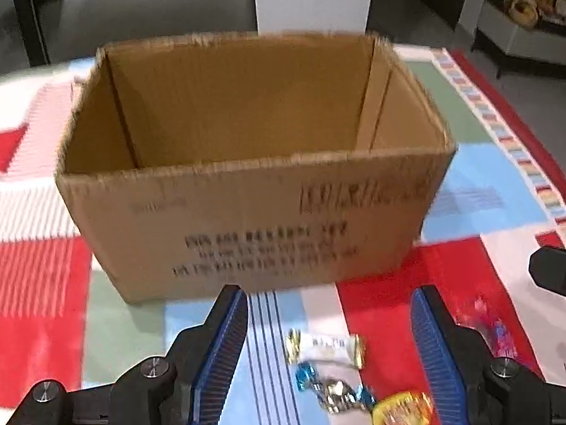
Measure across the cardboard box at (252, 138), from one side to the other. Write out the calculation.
True size ≈ 19.8 cm
Edge pixels: (243, 35), (266, 289)
Size in the image = √((266 - 243)² + (289 - 35)²) = 255 px
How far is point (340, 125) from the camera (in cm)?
37.0
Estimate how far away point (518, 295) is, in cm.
32.8
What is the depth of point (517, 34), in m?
1.93
